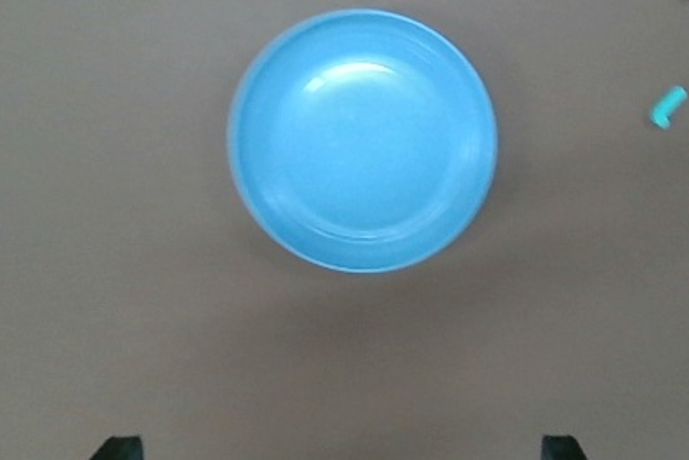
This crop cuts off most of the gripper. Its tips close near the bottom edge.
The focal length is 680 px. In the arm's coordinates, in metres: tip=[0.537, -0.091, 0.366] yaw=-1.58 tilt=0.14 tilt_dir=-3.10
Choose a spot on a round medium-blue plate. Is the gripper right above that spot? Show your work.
Round medium-blue plate: pixel (363, 143)
Going straight down, the gripper lands at: (369, 168)
Error right in the picture ≈ -0.004 m
Error up in the picture ≈ 0.020 m
Picture right, in the arm's axes = (cos(yaw), sin(yaw)) = (cos(-1.58), sin(-1.58)) = (-0.009, -1.000)
Picture up, in the arm's axes = (-sin(yaw), cos(yaw)) = (1.000, -0.009)
Move = error right × picture right + error up × picture up = -0.004 × (-0.009, -1.000) + 0.020 × (1.000, -0.009) = (0.020, 0.004) m
Goal = tip + move = (0.537, -0.091) + (0.020, 0.004) = (0.557, -0.087) m
Length of the move = √(0.020² + 0.004²) = 0.02040 m
Lined up (within 0.02 m)? 0.02040 ≥ 0.02, so no
